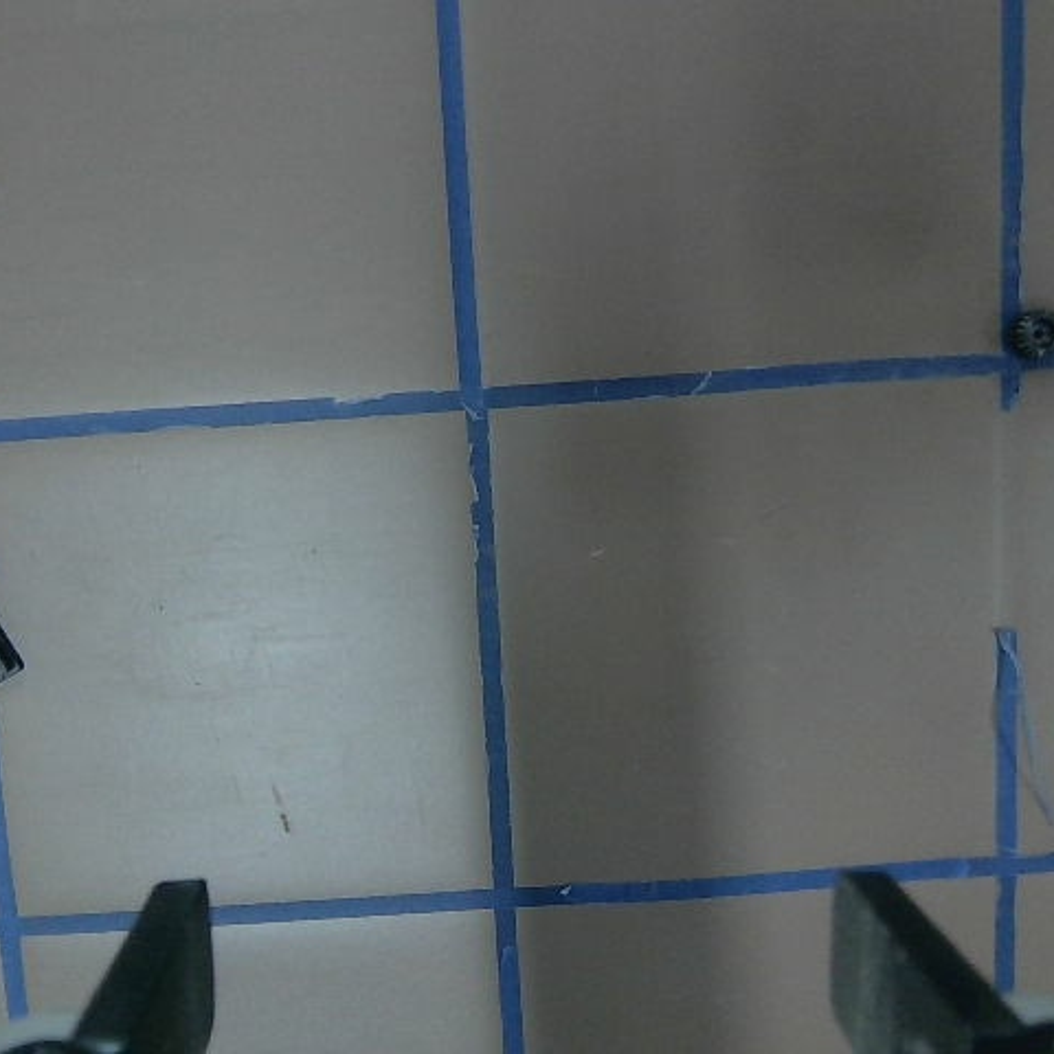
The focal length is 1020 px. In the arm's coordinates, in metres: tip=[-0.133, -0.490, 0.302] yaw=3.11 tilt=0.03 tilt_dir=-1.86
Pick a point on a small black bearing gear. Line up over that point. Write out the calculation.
Small black bearing gear: at (1037, 334)
Where the gripper would land: (463, 598)
Gap right in the picture ~ 0.258 m
Gap up in the picture ~ 0.116 m
Picture right, in the arm's axes = (cos(yaw), sin(yaw)) = (cos(3.11), sin(3.11)) = (-1.000, 0.032)
Picture up, in the arm's axes = (-sin(yaw), cos(yaw)) = (-0.032, -1.000)
Move = gap right * picture right + gap up * picture up = 0.258 * (-1.000, 0.032) + 0.116 * (-0.032, -1.000) = (-0.262, -0.108) m
New position = tip + move = (-0.133, -0.490) + (-0.262, -0.108) = (-0.395, -0.598) m
Length of the move = sqrt((-0.262)**2 + (-0.108)**2) = 0.283 m
Lined up before the move (within 0.02 m)? 0.283 >= 0.02, so no
